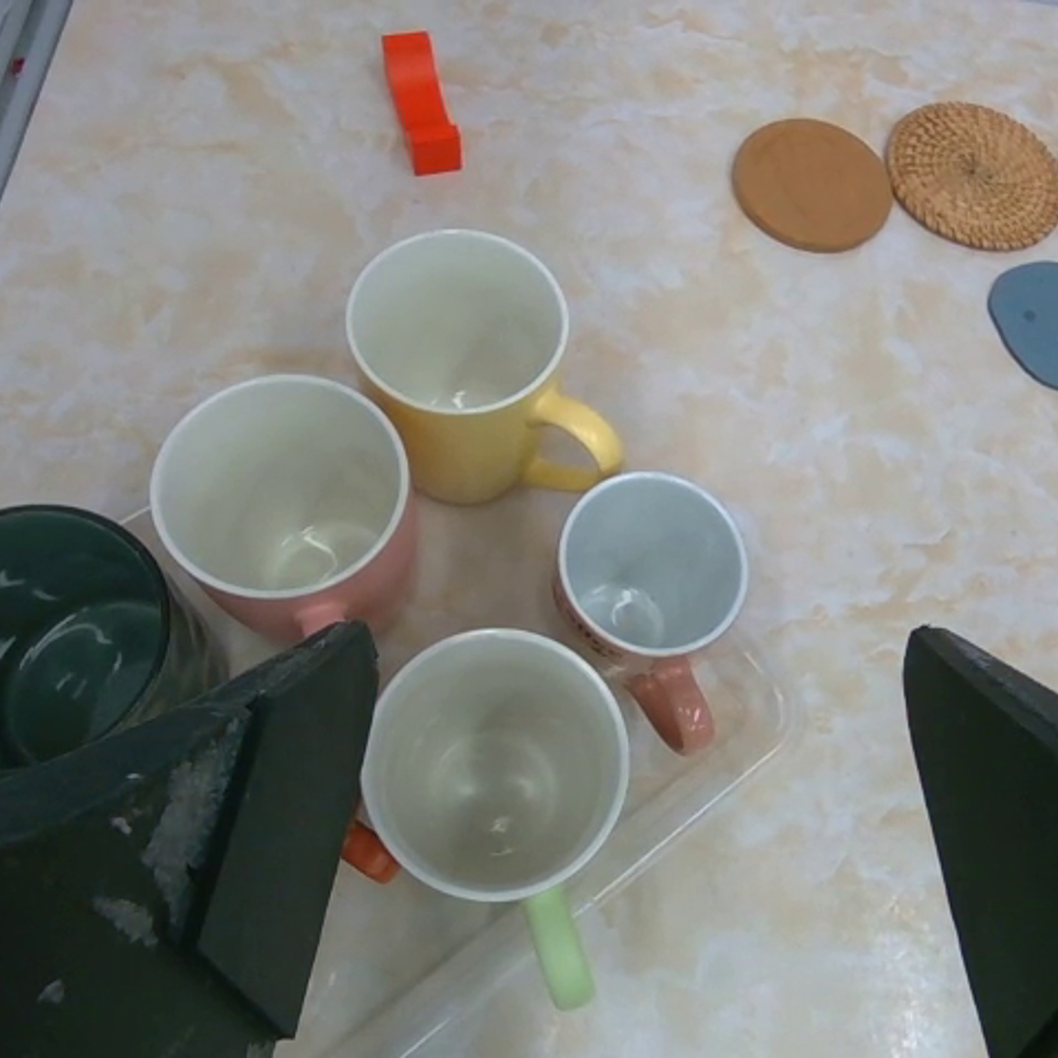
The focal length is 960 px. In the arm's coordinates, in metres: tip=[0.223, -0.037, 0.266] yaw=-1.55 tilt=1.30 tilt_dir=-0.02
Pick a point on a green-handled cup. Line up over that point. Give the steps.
Green-handled cup: pixel (497, 759)
Going straight down, the gripper lands at: (552, 833)
Offset right in the picture ~ -0.021 m
Offset up in the picture ~ 0.032 m
Picture right, in the arm's axes = (cos(yaw), sin(yaw)) = (cos(-1.55), sin(-1.55)) = (0.021, -1.000)
Picture up, in the arm's axes = (-sin(yaw), cos(yaw)) = (1.000, 0.021)
Move = offset right * picture right + offset up * picture up = -0.021 * (0.021, -1.000) + 0.032 * (1.000, 0.021) = (0.032, 0.022) m
Goal = tip + move = (0.223, -0.037) + (0.032, 0.022) = (0.255, -0.015) m
Length of the move = sqrt(0.032**2 + 0.022**2) = 0.039 m
Lined up before the move (within 0.02 m)? 0.039 >= 0.02, so no
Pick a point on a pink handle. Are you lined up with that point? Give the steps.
Pink handle: pixel (673, 699)
Going straight down, the gripper lands at: (552, 833)
Offset right in the picture ~ 0.040 m
Offset up in the picture ~ 0.042 m
Picture right, in the arm's axes = (cos(yaw), sin(yaw)) = (cos(-1.55), sin(-1.55)) = (0.021, -1.000)
Picture up, in the arm's axes = (-sin(yaw), cos(yaw)) = (1.000, 0.021)
Move = offset right * picture right + offset up * picture up = 0.040 * (0.021, -1.000) + 0.042 * (1.000, 0.021) = (0.043, -0.039) m
Goal = tip + move = (0.223, -0.037) + (0.043, -0.039) = (0.266, -0.076) m
Length of the move = sqrt(0.043**2 + (-0.039)**2) = 0.058 m
Lined up (within 0.02 m)? 0.058 >= 0.02, so no
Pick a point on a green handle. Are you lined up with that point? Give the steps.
Green handle: pixel (549, 913)
Going straight down, the gripper lands at: (552, 833)
Offset right in the picture ~ -0.003 m
Offset up in the picture ~ -0.030 m
Picture right, in the arm's axes = (cos(yaw), sin(yaw)) = (cos(-1.55), sin(-1.55)) = (0.021, -1.000)
Picture up, in the arm's axes = (-sin(yaw), cos(yaw)) = (1.000, 0.021)
Move = offset right * picture right + offset up * picture up = -0.003 * (0.021, -1.000) + (-0.030) * (1.000, 0.021) = (-0.030, 0.002) m
Goal = tip + move = (0.223, -0.037) + (-0.030, 0.002) = (0.193, -0.035) m
Length of the move = sqrt((-0.030)**2 + 0.002**2) = 0.030 m
Lined up (within 0.02 m)? 0.030 >= 0.02, so no
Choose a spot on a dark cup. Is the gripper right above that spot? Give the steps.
Dark cup: pixel (36, 638)
Going straight down, the gripper lands at: (552, 833)
Offset right in the picture ~ -0.198 m
Offset up in the picture ~ 0.068 m
Picture right, in the arm's axes = (cos(yaw), sin(yaw)) = (cos(-1.55), sin(-1.55)) = (0.021, -1.000)
Picture up, in the arm's axes = (-sin(yaw), cos(yaw)) = (1.000, 0.021)
Move = offset right * picture right + offset up * picture up = -0.198 * (0.021, -1.000) + 0.068 * (1.000, 0.021) = (0.064, 0.199) m
Goal = tip + move = (0.223, -0.037) + (0.064, 0.199) = (0.287, 0.162) m
Length of the move = sqrt(0.064**2 + 0.199**2) = 0.209 m
Lined up (within 0.02 m)? 0.209 >= 0.02, so no
